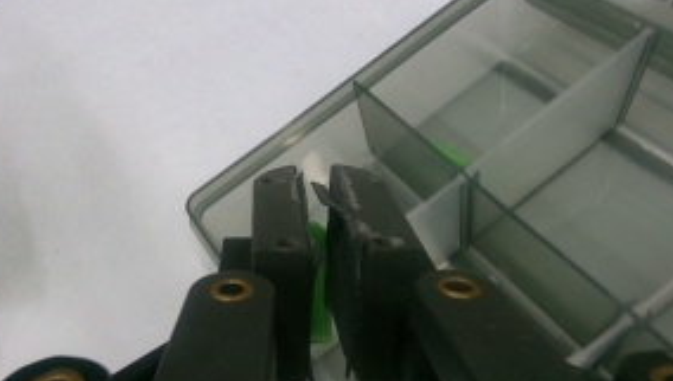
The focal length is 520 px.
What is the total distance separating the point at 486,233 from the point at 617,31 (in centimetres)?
6.7

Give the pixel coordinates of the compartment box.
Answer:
(534,117)

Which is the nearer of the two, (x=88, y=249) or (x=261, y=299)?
(x=261, y=299)

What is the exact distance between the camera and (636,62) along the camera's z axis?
0.503 ft

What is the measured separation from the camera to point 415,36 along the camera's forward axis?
0.553 ft

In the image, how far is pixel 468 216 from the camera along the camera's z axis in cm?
15.1

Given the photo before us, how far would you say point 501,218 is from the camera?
0.445 ft

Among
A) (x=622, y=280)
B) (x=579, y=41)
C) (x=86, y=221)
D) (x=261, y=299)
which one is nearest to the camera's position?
(x=261, y=299)

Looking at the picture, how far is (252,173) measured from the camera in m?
0.158

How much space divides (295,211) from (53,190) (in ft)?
0.589

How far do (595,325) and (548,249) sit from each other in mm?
23

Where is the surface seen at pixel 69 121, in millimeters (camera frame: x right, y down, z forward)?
(-134, -35, 246)

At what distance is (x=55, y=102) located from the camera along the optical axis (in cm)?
25.7

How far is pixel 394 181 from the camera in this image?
0.610 ft

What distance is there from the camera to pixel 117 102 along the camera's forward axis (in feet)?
0.807

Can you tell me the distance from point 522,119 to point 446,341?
14.3 cm

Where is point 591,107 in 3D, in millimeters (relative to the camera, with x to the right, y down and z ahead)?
(71, -23, 156)

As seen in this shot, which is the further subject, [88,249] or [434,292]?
[88,249]
